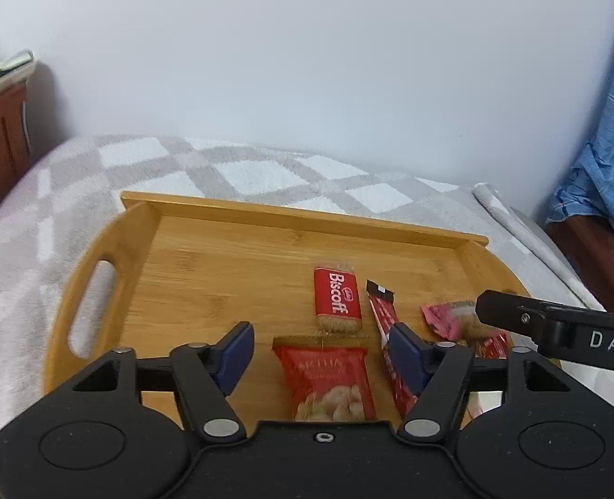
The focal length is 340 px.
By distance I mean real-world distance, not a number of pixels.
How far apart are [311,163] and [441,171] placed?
0.765 feet

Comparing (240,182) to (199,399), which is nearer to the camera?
(199,399)

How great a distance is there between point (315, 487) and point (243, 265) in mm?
232

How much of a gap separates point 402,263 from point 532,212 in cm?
49.9

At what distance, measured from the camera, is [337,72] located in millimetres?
432

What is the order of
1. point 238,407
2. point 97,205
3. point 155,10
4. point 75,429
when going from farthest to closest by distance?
point 155,10 > point 97,205 > point 238,407 > point 75,429

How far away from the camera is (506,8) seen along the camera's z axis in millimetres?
344

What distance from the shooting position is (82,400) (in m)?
0.061

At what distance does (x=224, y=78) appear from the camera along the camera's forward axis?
42.8cm

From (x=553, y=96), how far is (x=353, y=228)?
0.463 metres

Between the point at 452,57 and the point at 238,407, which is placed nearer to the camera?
the point at 238,407

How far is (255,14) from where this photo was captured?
36.8 centimetres

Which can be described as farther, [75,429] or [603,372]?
[603,372]

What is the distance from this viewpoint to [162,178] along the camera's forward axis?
1.174ft

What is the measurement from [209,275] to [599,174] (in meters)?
0.621

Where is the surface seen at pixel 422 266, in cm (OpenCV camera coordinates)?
(11.0, 1.6, 31.5)

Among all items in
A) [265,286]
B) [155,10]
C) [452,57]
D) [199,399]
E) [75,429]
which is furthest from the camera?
[452,57]

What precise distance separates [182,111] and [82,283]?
13.75 inches

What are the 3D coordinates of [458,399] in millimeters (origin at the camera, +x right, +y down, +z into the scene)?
(34, 35, 68)

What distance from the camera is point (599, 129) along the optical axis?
40.9cm

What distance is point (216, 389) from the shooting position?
0.077m

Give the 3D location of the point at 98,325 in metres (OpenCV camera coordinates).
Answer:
(-0.141, 0.051, 0.196)

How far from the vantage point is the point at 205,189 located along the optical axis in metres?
0.354
